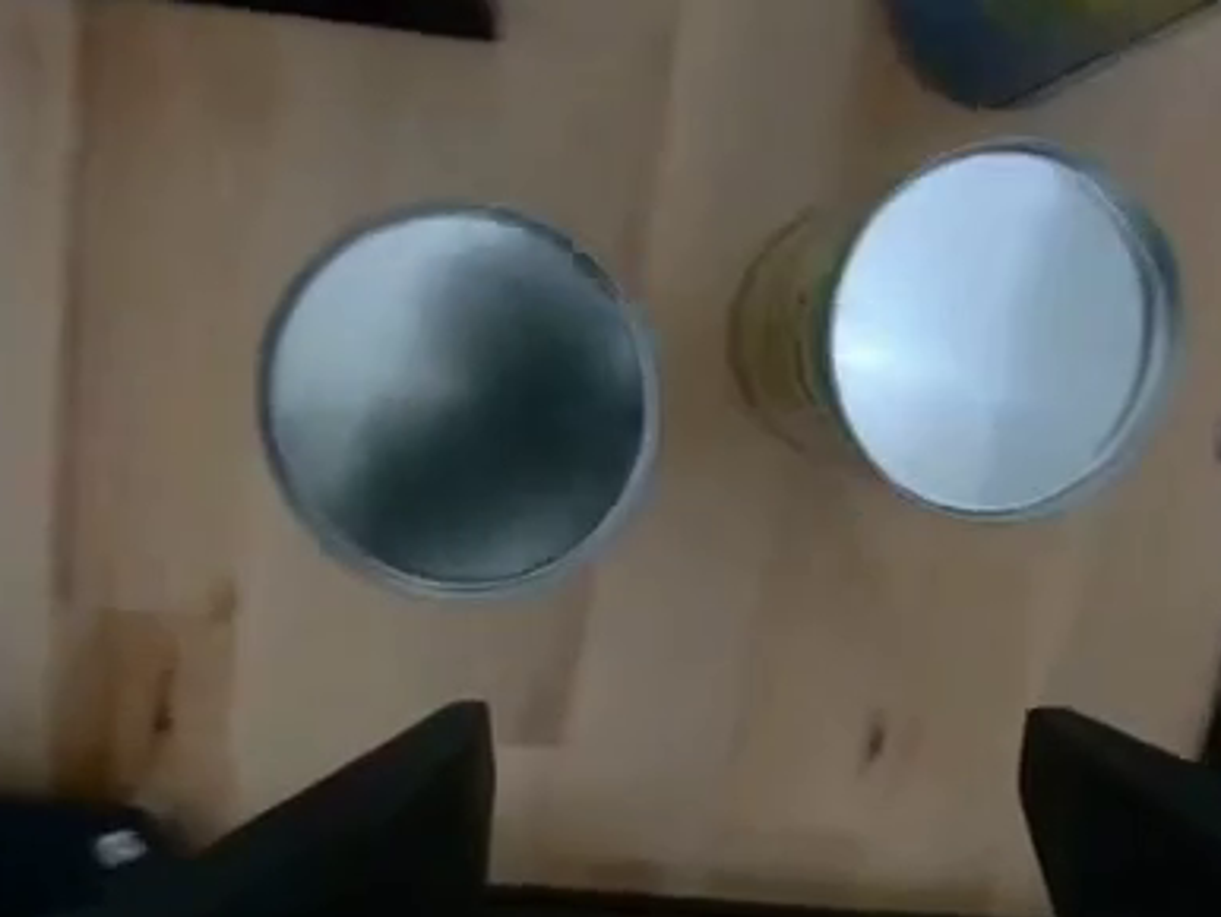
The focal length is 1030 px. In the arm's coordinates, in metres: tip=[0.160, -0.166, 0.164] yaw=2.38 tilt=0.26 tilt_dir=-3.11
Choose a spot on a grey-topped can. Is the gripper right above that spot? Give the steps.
Grey-topped can: at (457, 393)
Going straight down, the gripper lands at: (600, 546)
Error right in the picture ≈ -0.034 m
Error up in the picture ≈ 0.040 m
Picture right, in the arm's axes = (cos(yaw), sin(yaw)) = (cos(2.38), sin(2.38)) = (-0.724, 0.690)
Picture up, in the arm's axes = (-sin(yaw), cos(yaw)) = (-0.690, -0.724)
Move = error right * picture right + error up * picture up = -0.034 * (-0.724, 0.690) + 0.040 * (-0.690, -0.724) = (-0.003, -0.052) m
Target = tip + move = (0.160, -0.166) + (-0.003, -0.052) = (0.157, -0.218) m
Length of the move = sqrt((-0.003)^2 + (-0.052)^2) = 0.052 m
Lined up (within 0.02 m)? 0.052 >= 0.02, so no
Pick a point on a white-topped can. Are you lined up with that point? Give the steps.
White-topped can: at (991, 289)
Going straight down, the gripper lands at: (600, 546)
Error right in the picture ≈ 0.062 m
Error up in the picture ≈ 0.058 m
Picture right, in the arm's axes = (cos(yaw), sin(yaw)) = (cos(2.38), sin(2.38)) = (-0.724, 0.690)
Picture up, in the arm's axes = (-sin(yaw), cos(yaw)) = (-0.690, -0.724)
Move = error right * picture right + error up * picture up = 0.062 * (-0.724, 0.690) + 0.058 * (-0.690, -0.724) = (-0.085, 0.001) m
Target = tip + move = (0.160, -0.166) + (-0.085, 0.001) = (0.075, -0.165) m
Length of the move = sqrt((-0.085)^2 + 0.001^2) = 0.085 m
Lined up (within 0.02 m)? 0.085 >= 0.02, so no
